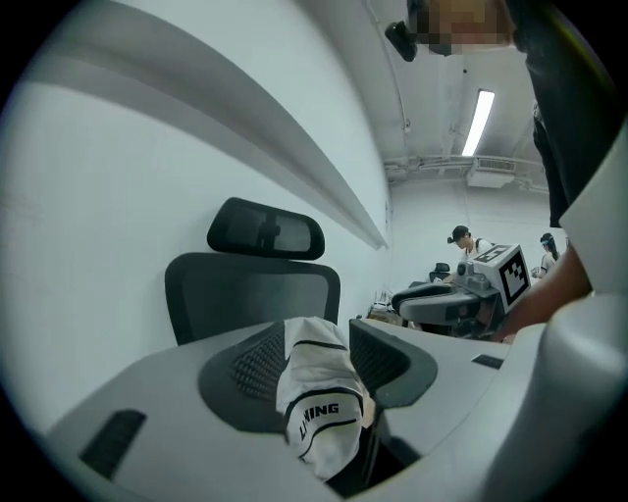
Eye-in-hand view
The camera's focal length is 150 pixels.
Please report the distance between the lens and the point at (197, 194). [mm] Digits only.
318
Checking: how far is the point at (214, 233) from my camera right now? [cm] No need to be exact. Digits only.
32
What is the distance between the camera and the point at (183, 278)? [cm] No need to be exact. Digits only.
28
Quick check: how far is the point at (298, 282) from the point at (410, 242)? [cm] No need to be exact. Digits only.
325
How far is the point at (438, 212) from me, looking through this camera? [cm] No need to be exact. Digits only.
260
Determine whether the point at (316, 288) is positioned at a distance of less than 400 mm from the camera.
No.
